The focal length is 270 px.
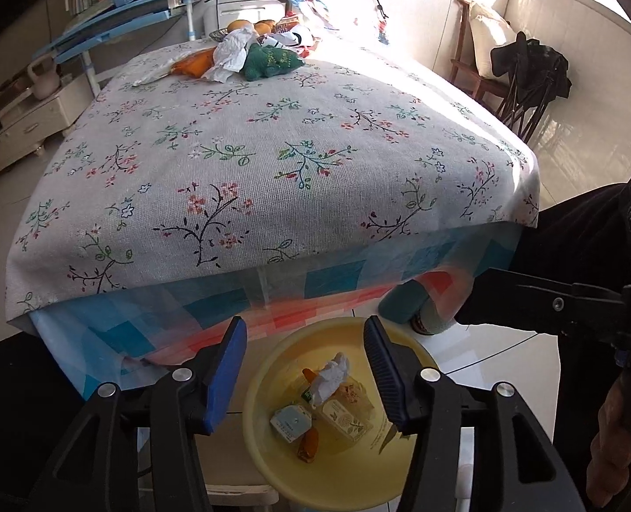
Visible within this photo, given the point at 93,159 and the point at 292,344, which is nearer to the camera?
the point at 93,159

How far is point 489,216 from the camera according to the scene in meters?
0.208

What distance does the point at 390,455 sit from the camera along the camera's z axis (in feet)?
0.900

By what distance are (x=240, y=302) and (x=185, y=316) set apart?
0.052 meters

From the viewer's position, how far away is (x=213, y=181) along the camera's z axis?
13.8cm

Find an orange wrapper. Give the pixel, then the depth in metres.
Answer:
[193, 63], 0.230 metres

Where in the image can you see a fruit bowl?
(235, 25)

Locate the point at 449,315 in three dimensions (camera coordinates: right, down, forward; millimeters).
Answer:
(211, 93, 380)

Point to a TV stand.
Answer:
(7, 132)

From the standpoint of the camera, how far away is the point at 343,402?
384 millimetres

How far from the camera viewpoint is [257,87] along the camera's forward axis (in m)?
0.222

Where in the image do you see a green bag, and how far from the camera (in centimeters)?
[270,60], 22.8 centimeters

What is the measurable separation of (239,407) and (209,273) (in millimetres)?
390

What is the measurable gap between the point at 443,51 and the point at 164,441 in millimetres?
1656

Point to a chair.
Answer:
(524, 75)

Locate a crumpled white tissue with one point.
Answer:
(330, 376)

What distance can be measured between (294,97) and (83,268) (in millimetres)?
213

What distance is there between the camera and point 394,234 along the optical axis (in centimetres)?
18.1

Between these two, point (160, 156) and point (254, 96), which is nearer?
point (160, 156)

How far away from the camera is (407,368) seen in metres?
0.079

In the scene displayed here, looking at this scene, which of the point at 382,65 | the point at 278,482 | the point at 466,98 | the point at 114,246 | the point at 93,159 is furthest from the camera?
the point at 382,65

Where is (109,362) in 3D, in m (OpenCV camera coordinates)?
(-0.202, 0.106, 0.195)

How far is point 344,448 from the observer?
13.77 inches
